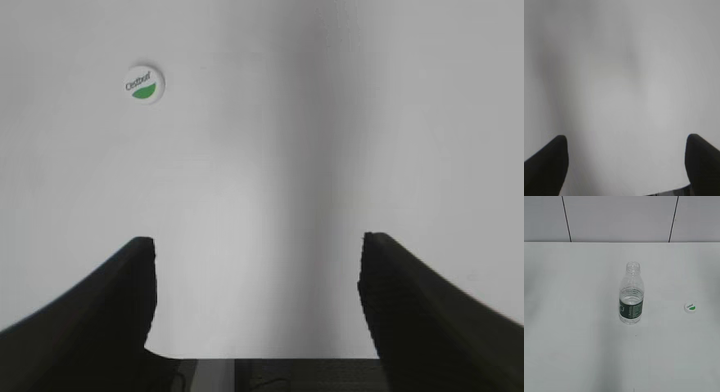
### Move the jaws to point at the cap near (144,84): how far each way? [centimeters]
Left 8.8cm and up 1.0cm

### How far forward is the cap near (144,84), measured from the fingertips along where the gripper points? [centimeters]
About 23.1cm

